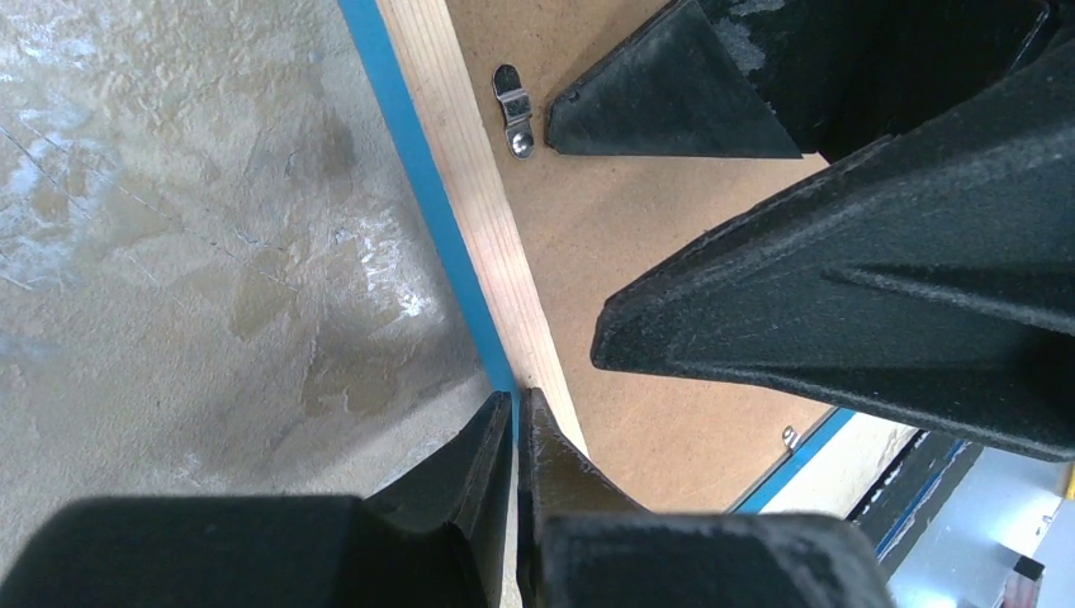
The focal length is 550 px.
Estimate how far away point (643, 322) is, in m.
0.08
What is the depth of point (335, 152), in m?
0.12
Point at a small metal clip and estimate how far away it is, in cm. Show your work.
Pixel: (508, 91)
Edges: (504, 64), (528, 158)
Span in pixels = sqrt((528 - 504)^2 + (158 - 64)^2) = 97 px
True span ≈ 2.4 cm
Distance from the camera = focal length * true span / span in pixels = 550 * 2.4 / 97 = 13.6 cm
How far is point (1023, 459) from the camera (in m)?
0.60
